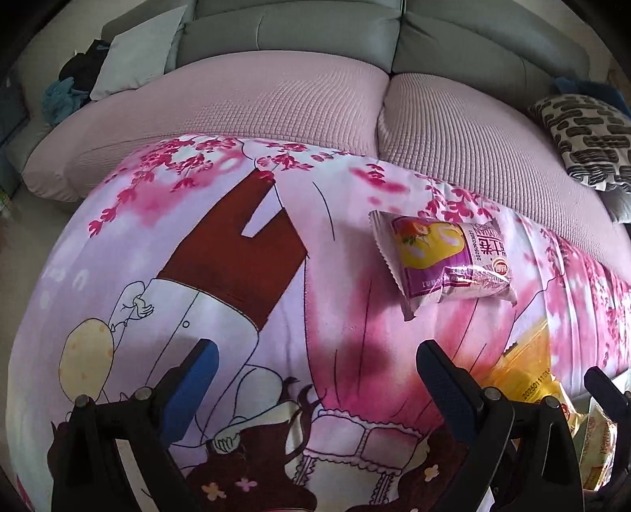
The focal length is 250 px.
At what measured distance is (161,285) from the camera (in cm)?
12.9

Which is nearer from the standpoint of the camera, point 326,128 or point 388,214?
point 388,214

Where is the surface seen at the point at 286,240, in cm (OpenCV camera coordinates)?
(-1.8, -1.0, 15.2)

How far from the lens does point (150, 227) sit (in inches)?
6.15

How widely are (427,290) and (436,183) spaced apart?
14.2 centimetres

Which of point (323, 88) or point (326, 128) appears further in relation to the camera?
point (323, 88)

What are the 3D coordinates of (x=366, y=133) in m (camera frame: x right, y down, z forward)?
(0.068, -0.166, 0.299)

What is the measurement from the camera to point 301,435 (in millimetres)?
97

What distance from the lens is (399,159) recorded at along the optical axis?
0.884 ft

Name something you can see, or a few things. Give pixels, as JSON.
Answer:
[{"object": "yellow packet", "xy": [526, 374]}]

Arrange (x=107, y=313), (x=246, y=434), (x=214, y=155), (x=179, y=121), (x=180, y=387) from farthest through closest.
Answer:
1. (x=179, y=121)
2. (x=214, y=155)
3. (x=107, y=313)
4. (x=246, y=434)
5. (x=180, y=387)

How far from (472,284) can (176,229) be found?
0.19 m

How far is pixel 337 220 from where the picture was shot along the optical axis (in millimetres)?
164

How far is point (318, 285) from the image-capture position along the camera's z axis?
0.14 meters

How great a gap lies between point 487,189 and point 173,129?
422 millimetres

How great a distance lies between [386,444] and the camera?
0.10m

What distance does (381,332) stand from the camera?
12.5 cm

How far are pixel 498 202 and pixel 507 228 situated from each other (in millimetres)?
56
